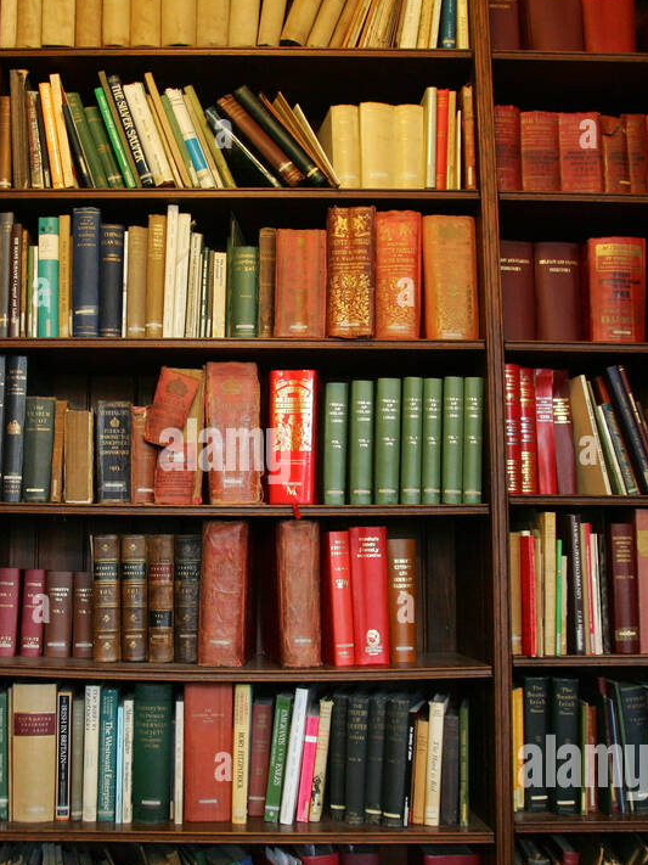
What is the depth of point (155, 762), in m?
1.672
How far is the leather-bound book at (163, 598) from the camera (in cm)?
169.1
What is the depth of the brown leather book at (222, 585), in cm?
168.1
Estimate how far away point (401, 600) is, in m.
1.677
